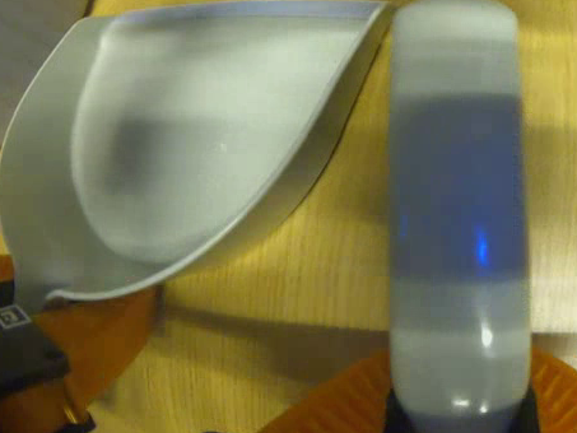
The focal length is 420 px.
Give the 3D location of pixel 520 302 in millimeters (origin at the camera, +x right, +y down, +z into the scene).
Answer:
(55, 24, 89)

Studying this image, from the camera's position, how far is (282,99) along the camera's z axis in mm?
185

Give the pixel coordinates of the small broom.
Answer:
(457, 210)

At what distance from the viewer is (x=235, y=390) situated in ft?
0.594

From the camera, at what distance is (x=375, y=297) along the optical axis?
0.156 meters

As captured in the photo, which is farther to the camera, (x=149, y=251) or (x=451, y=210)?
(x=149, y=251)

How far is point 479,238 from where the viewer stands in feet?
0.295

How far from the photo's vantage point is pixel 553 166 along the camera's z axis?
0.129m

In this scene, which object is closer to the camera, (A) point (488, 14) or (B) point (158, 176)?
(A) point (488, 14)

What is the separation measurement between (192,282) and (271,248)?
0.047 meters

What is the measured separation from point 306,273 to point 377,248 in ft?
0.104

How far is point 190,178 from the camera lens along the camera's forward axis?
0.660 ft

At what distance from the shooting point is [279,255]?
17.5 centimetres

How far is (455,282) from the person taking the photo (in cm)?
9.1

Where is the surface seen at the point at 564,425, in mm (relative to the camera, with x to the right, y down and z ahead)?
(62, 60, 74)

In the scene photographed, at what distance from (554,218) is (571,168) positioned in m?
0.022
